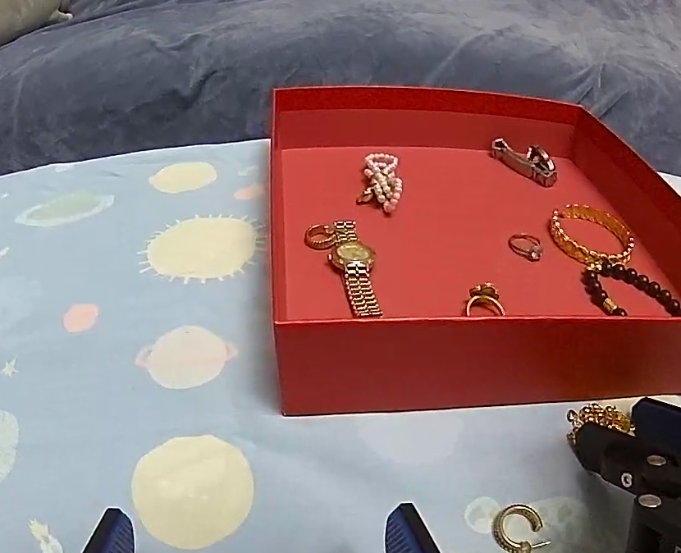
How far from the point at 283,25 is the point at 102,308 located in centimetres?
69.9

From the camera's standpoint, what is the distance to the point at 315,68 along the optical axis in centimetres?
77.3

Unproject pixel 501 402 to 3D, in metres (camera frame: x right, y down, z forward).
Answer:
(0.066, 0.048, 0.194)

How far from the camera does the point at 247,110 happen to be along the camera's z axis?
0.796 meters

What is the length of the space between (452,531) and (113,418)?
0.453ft

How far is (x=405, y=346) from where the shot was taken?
169 mm

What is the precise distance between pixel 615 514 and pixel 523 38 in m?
0.849

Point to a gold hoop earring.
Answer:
(517, 531)

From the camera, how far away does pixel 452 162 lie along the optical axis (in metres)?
0.361

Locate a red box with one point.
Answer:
[505,367]

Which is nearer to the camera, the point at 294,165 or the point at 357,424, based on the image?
the point at 357,424

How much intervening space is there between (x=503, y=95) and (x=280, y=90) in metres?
0.162

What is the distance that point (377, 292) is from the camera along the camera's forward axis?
0.246m

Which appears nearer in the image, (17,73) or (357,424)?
(357,424)

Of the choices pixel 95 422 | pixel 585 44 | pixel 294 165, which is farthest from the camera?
pixel 585 44

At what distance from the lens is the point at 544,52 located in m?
0.783

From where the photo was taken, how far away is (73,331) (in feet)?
0.733

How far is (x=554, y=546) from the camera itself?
0.489 feet

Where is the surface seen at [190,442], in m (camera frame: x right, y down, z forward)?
(-0.056, 0.062, 0.177)
